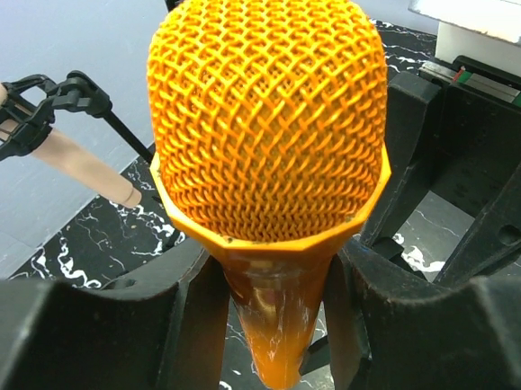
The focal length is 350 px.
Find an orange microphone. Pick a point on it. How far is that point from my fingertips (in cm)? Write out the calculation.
Where the fingertips would meet: at (276, 220), depth ≈ 14.9 cm
Orange microphone: at (266, 70), depth ≈ 5.6 cm
Ahead = object depth − fingertip depth = 5.6 − 14.9 = -9.3 cm
Right of the fingertips ≈ 0.0 cm
Down from the fingertips ≈ -3.5 cm
Total distance = √(ahead² + right² + down²) = √((-9.3)² + 0.0² + (-3.5)²) = 9.9 cm
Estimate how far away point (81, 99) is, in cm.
27.4
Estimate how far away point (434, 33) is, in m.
0.662
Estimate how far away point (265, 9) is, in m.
0.061
